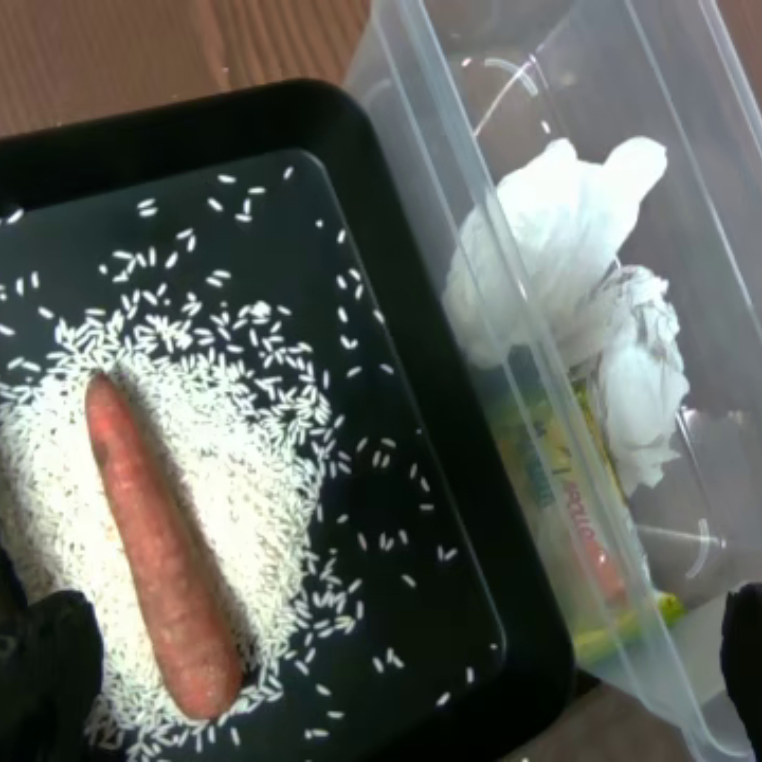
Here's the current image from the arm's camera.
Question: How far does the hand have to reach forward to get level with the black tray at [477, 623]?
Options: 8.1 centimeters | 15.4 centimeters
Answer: 15.4 centimeters

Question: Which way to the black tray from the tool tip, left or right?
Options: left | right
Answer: right

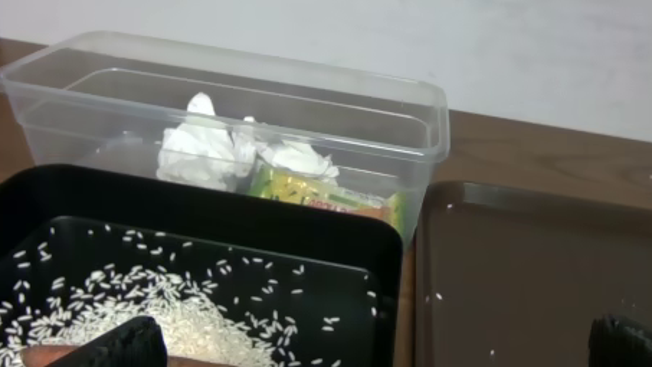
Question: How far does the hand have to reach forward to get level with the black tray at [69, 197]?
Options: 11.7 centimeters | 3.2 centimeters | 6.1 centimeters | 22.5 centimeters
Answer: 22.5 centimeters

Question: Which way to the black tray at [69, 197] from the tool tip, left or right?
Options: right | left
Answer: left

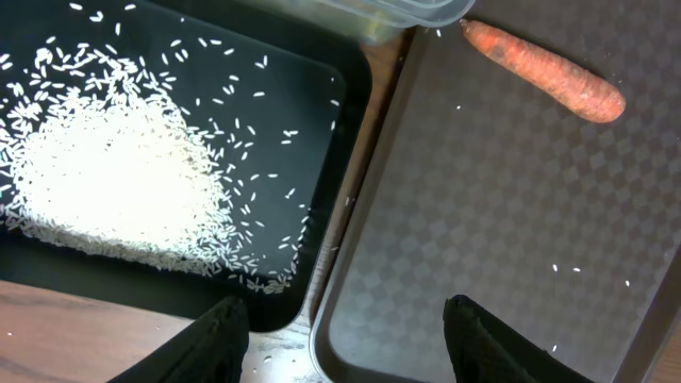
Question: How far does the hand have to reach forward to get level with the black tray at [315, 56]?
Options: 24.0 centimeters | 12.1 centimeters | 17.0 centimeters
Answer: 17.0 centimeters

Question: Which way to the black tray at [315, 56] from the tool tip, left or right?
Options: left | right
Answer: left

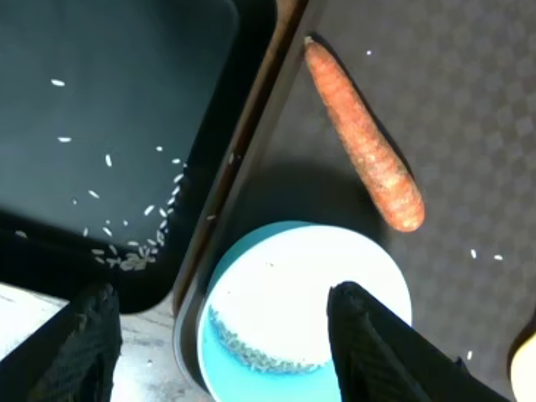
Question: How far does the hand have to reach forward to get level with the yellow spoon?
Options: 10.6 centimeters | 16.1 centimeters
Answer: 16.1 centimeters

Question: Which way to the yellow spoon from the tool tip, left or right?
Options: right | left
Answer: right

